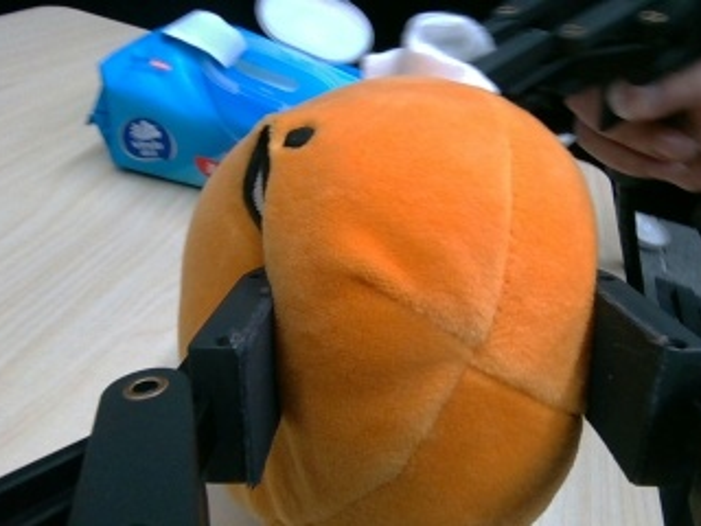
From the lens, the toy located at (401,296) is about 7.2 cm away.
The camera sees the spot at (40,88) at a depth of 38.8 cm.
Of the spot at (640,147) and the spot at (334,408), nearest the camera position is the spot at (334,408).
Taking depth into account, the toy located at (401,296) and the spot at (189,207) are 26.0 cm apart.
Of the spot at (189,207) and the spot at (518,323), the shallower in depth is the spot at (518,323).
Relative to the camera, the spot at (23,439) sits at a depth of 19.0 cm.
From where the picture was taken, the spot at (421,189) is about 7.4 cm away.
